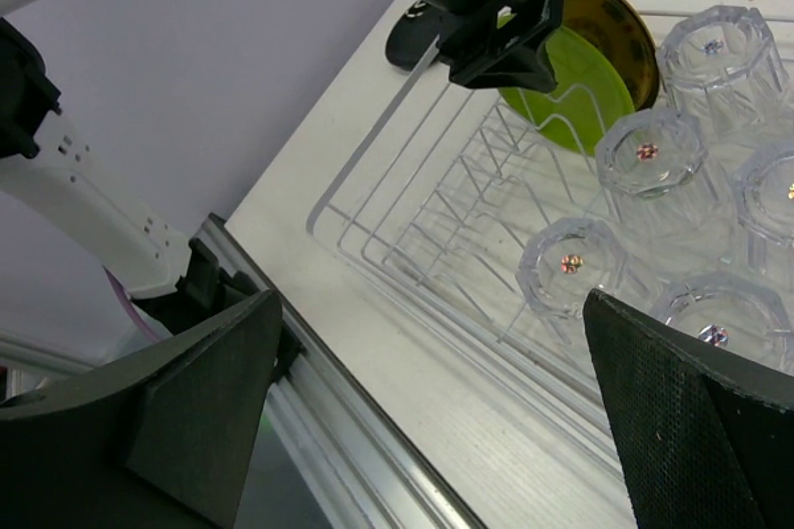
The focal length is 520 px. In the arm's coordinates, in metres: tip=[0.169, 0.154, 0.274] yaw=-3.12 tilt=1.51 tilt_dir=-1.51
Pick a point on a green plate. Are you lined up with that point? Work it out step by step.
Green plate: at (580, 65)
Spot straight below the gripper: (671, 448)
Offset right in the picture ≈ 0.023 m (measured in the arm's xy plane; from this camera angle, the point appears left of the landing spot)
Offset up in the picture ≈ 0.253 m
Picture right, in the arm's axes = (cos(yaw), sin(yaw)) = (cos(-3.12), sin(-3.12)) = (-1.000, -0.022)
Picture up, in the arm's axes = (-sin(yaw), cos(yaw)) = (0.022, -1.000)
Move = offset right × picture right + offset up × picture up = 0.023 × (-1.000, -0.022) + 0.253 × (0.022, -1.000) = (-0.017, -0.254) m
Goal = tip + move = (0.169, 0.154) + (-0.017, -0.254) = (0.152, -0.100) m
Length of the move = √((-0.017)² + (-0.254)²) = 0.255 m
Lined up (within 0.02 m)? 0.255 ≥ 0.02, so no
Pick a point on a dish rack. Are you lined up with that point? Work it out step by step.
Dish rack: at (433, 208)
Spot straight below the gripper: (671, 448)
Offset right in the picture ≈ -0.180 m
Offset up in the picture ≈ 0.266 m
Picture right, in the arm's axes = (cos(yaw), sin(yaw)) = (cos(-3.12), sin(-3.12)) = (-1.000, -0.022)
Picture up, in the arm's axes = (-sin(yaw), cos(yaw)) = (0.022, -1.000)
Move = offset right × picture right + offset up × picture up = -0.180 × (-1.000, -0.022) + 0.266 × (0.022, -1.000) = (0.186, -0.262) m
Goal = tip + move = (0.169, 0.154) + (0.186, -0.262) = (0.355, -0.108) m
Length of the move = √(0.186² + (-0.262)²) = 0.321 m
Lined up (within 0.02 m)? 0.321 ≥ 0.02, so no
